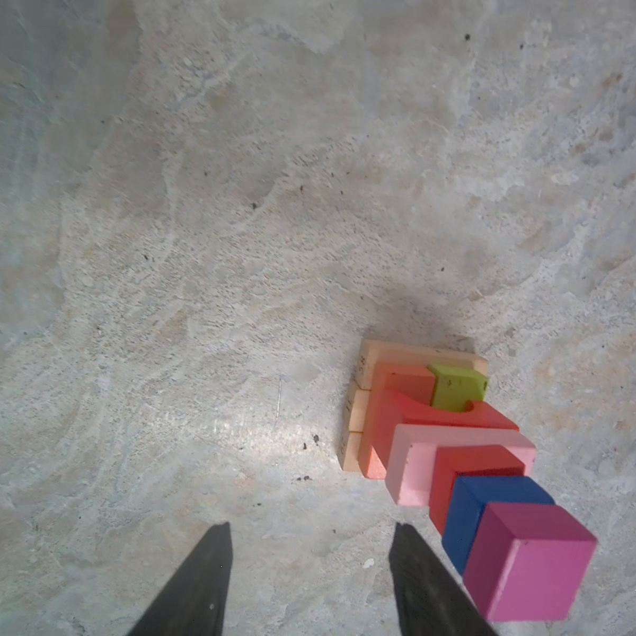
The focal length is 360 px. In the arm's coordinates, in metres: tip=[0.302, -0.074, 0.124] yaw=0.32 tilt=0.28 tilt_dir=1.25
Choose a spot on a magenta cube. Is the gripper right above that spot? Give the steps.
Magenta cube: pixel (533, 548)
Where the gripper would land: (277, 380)
Offset right in the picture ~ 0.065 m
Offset up in the picture ~ -0.009 m
Picture right, in the arm's axes = (cos(yaw), sin(yaw)) = (cos(0.32), sin(0.32)) = (0.949, 0.315)
Picture up, in the arm's axes = (-sin(yaw), cos(yaw)) = (-0.315, 0.949)
Move = offset right * picture right + offset up * picture up = 0.065 * (0.949, 0.315) + (-0.009) * (-0.315, 0.949) = (0.065, 0.012) m
Goal = tip + move = (0.302, -0.074) + (0.065, 0.012) = (0.367, -0.062) m
Distance to move = sqrt(0.065**2 + 0.012**2) = 0.066 m
Lined up (within 0.02 m)? 0.066 >= 0.02, so no
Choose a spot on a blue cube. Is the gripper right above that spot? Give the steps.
Blue cube: pixel (476, 491)
Where the gripper would land: (277, 380)
Offset right in the picture ~ 0.059 m
Offset up in the picture ~ -0.005 m
Picture right, in the arm's axes = (cos(yaw), sin(yaw)) = (cos(0.32), sin(0.32)) = (0.949, 0.315)
Picture up, in the arm's axes = (-sin(yaw), cos(yaw)) = (-0.315, 0.949)
Move = offset right * picture right + offset up * picture up = 0.059 * (0.949, 0.315) + (-0.005) * (-0.315, 0.949) = (0.058, 0.014) m
Goal = tip + move = (0.302, -0.074) + (0.058, 0.014) = (0.360, -0.060) m
Distance to move = sqrt(0.058**2 + 0.014**2) = 0.060 m
Lined up (within 0.02 m)? 0.060 >= 0.02, so no
